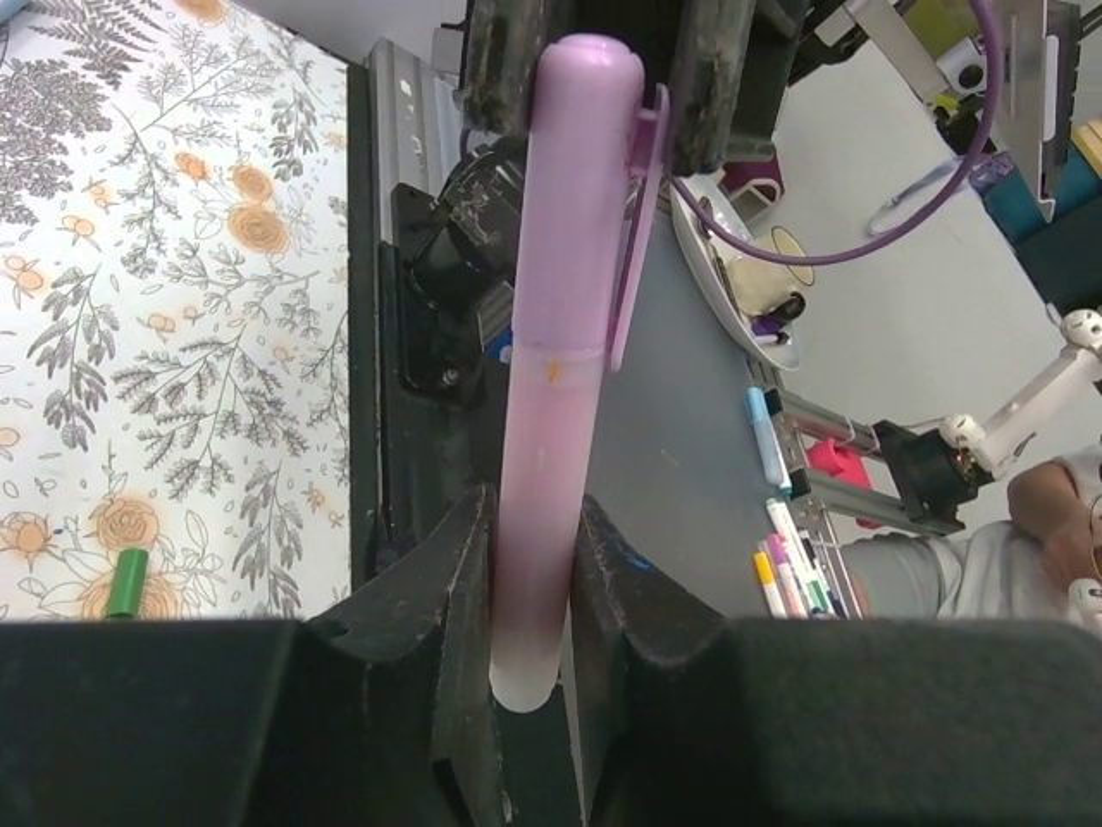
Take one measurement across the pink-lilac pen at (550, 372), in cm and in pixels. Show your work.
Real size ≈ 1.4 cm
Endpoints: (511, 368), (600, 378)
Apparent size = √((600 - 511)² + (378 - 368)²) = 90 px
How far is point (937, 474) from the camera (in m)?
0.921
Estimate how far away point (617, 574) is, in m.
0.094
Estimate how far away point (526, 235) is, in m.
0.097
